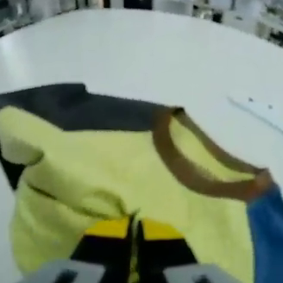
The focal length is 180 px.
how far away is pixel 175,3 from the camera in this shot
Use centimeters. 206.8
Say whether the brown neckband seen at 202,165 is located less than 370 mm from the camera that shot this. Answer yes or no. yes
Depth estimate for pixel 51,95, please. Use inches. 8.7
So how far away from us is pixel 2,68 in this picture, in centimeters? 38.8
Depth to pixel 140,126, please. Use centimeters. 19.4
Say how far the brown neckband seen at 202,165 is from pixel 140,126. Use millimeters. 76
